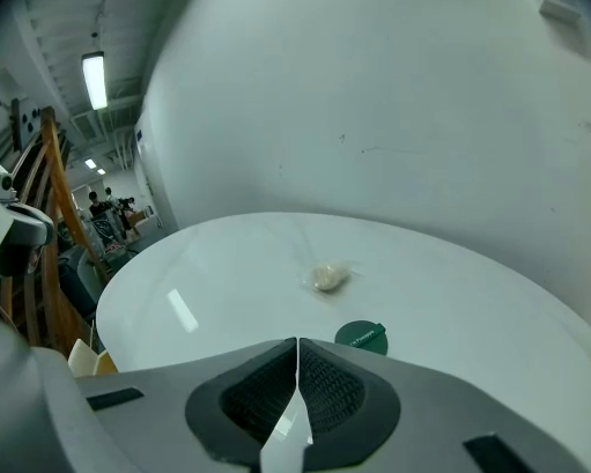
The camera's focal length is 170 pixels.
what depth is the surface at <140, 278> at
Round it. 34 cm.
How much farther from the camera is the surface at <348, 152> than the surface at <303, 256>? Round it. 9 cm.
Work out how far the surface at <409, 117> is from the camera's viewpoint. Round it. 30 cm.
how far away is the surface at <303, 256> from the surface at <409, 117>
Round it. 38 cm.
